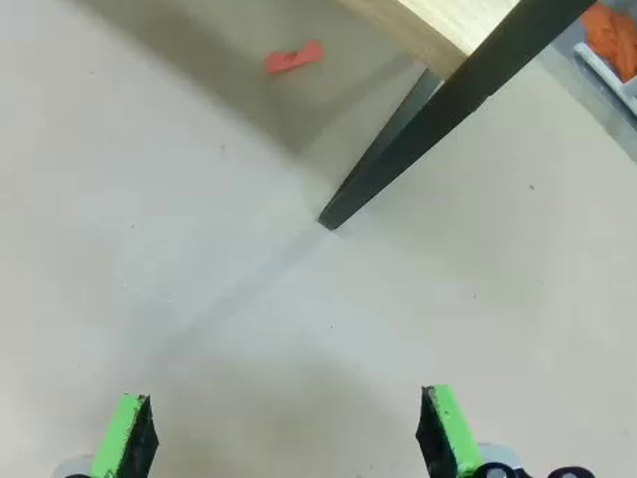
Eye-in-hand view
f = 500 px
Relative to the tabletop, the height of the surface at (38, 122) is 0.0 centimetres.
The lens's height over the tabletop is 25.8 centimetres.
